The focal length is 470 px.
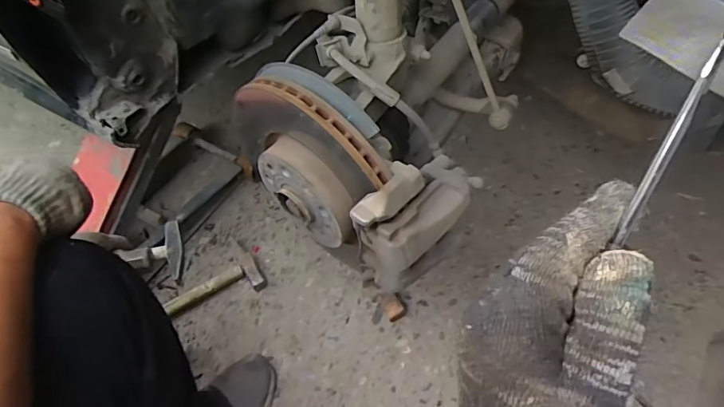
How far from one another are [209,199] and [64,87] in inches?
16.11

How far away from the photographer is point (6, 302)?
359 mm

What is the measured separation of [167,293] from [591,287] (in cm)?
87.3

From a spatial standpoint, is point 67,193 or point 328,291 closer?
point 67,193

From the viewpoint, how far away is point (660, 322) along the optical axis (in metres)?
0.909

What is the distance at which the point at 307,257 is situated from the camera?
3.157 ft

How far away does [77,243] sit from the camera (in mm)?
398

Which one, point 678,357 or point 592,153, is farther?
point 592,153

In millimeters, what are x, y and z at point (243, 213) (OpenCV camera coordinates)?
(-253, 21, 1005)

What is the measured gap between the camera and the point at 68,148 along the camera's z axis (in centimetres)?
94.3

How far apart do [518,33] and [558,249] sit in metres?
0.684

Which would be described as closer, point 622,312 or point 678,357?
point 622,312

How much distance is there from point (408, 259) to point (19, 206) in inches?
14.02

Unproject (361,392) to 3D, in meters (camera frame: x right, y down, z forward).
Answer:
(-0.001, 0.329, 0.820)

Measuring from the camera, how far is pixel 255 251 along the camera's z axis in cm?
95.9

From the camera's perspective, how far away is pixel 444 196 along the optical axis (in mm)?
533

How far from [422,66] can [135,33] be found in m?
0.394

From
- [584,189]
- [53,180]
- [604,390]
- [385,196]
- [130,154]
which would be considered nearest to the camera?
[604,390]

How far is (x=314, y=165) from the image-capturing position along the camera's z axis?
529 mm

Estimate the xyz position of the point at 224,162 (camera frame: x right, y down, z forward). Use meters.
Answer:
(-0.297, -0.089, 1.016)

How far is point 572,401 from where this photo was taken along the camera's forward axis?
0.185 meters

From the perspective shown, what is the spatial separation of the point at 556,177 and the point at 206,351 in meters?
0.804

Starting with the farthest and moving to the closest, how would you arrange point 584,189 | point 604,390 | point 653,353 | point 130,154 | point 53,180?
1. point 584,189
2. point 653,353
3. point 130,154
4. point 53,180
5. point 604,390
